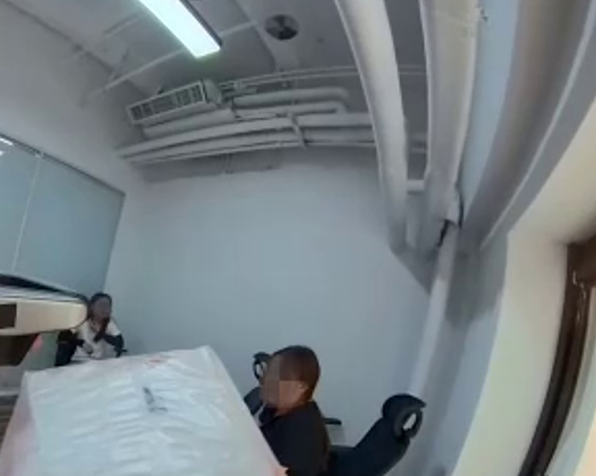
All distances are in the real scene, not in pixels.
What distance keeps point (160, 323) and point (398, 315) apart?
2.146 m

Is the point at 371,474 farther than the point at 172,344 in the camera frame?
No

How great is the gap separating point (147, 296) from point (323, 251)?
180.4cm

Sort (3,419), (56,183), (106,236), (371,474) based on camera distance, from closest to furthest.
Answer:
(371,474) → (3,419) → (56,183) → (106,236)

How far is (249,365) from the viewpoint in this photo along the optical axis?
2.483 m

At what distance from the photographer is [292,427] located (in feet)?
3.509

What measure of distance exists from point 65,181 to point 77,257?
807 millimetres

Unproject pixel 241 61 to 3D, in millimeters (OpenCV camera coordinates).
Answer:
(-377, -1531, 2702)

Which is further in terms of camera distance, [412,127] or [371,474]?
[412,127]

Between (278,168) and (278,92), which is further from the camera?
(278,168)

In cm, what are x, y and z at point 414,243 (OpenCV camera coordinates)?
(83.1, 1.5, 241.2)

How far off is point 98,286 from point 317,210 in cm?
240.5

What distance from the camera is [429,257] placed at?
7.982 ft

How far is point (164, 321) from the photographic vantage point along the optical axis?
2.815 metres

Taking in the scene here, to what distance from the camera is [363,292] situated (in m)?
2.469

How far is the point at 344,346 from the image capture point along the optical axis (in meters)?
2.363

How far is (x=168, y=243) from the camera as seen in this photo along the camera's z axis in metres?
3.091

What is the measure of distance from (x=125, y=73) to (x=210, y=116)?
45.67 inches

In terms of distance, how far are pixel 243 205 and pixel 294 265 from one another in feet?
2.576

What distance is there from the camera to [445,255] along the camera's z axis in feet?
6.268

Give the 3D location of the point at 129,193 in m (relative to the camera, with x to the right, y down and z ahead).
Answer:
(-1.877, -0.613, 3.363)

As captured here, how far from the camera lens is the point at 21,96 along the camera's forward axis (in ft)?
6.893

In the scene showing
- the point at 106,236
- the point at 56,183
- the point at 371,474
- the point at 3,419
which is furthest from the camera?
the point at 106,236
